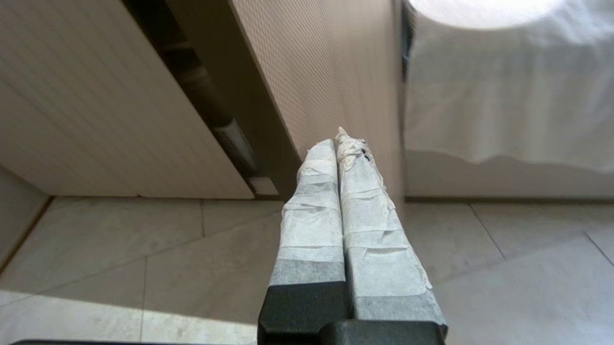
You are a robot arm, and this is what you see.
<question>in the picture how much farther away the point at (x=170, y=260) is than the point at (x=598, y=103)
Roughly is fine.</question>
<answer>Estimated 476mm.</answer>
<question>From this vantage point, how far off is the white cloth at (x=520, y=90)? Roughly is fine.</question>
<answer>The depth is 562mm.</answer>
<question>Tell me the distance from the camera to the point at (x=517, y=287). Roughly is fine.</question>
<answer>Around 744mm.</answer>
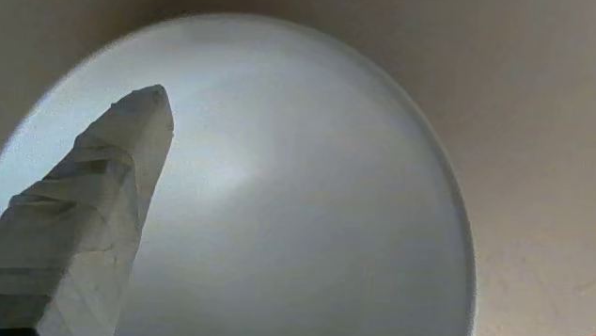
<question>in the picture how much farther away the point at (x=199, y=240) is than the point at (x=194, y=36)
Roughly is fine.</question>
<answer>Estimated 33mm.</answer>
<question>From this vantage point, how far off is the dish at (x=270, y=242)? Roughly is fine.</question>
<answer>The depth is 172mm.</answer>
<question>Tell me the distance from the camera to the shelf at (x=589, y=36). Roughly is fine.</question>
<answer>Around 174mm.</answer>
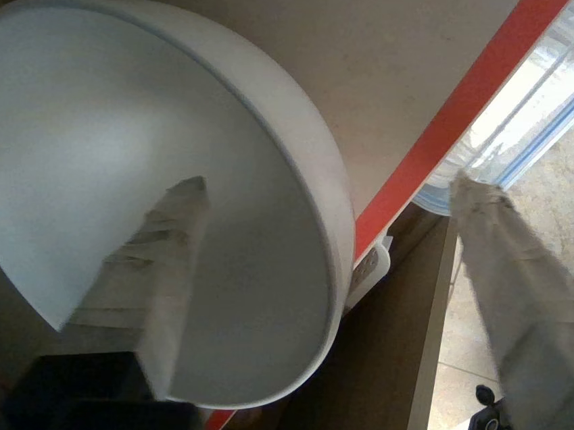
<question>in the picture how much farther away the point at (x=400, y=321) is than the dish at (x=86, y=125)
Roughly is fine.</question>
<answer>Estimated 283mm.</answer>
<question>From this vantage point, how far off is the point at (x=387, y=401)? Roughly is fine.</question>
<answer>The depth is 335mm.</answer>
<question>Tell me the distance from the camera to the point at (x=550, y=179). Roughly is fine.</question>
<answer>Around 590mm.</answer>
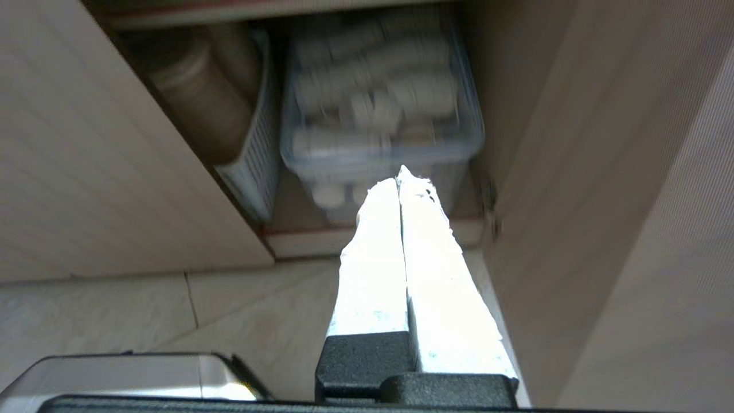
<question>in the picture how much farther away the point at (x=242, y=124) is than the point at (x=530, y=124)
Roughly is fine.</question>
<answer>Estimated 187mm.</answer>
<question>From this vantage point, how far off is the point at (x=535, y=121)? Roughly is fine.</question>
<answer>The depth is 417mm.</answer>
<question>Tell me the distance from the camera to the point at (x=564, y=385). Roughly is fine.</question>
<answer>Around 450mm.</answer>
